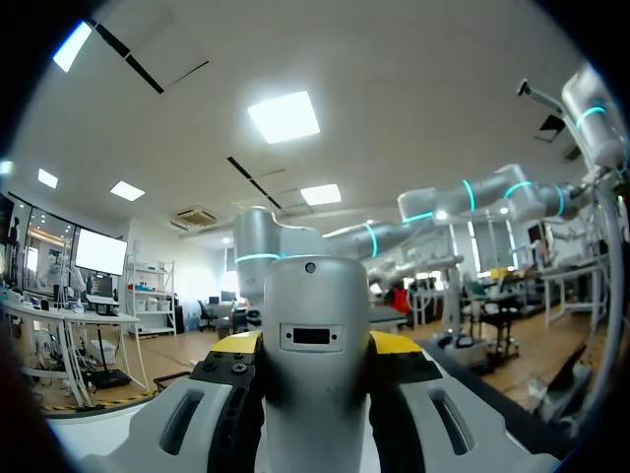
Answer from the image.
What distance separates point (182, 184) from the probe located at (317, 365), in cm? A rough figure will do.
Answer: 348 centimetres
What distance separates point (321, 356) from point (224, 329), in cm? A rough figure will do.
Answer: 501 centimetres
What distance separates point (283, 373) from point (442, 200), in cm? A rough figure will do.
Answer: 77 centimetres
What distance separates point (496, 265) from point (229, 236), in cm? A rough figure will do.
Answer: 643 centimetres
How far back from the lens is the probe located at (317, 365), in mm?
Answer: 72 millimetres
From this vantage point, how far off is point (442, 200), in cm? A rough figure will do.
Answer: 65 centimetres
